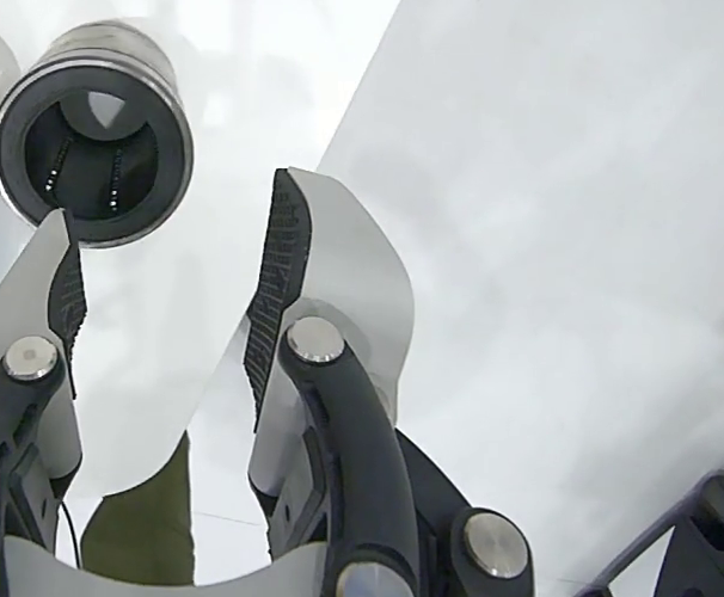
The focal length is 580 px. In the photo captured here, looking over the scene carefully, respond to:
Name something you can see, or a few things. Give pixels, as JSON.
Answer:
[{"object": "short metal sleeve", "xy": [92, 146]}]

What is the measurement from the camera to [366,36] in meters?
0.20

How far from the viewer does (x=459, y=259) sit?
1.02 m

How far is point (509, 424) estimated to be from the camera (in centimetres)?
126.4

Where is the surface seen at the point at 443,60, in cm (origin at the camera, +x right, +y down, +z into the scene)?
(10.9, -32.9, 83.1)

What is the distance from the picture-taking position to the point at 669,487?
1.53 meters

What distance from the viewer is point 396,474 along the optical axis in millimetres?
78

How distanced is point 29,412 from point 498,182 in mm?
948

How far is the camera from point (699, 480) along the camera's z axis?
1.55m

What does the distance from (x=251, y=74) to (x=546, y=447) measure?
126.0cm

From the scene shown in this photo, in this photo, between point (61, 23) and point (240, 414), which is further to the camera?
point (240, 414)

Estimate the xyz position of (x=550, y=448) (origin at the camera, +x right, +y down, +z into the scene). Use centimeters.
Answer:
(35.2, 30.4, 133.8)

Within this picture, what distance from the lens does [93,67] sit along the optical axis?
0.12 m

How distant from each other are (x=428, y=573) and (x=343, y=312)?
0.126 ft

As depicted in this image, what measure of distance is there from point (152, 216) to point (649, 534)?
67.92 inches

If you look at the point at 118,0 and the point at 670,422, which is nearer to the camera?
the point at 118,0

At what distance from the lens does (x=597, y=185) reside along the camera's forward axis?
103.0cm

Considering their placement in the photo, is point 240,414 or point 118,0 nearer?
point 118,0
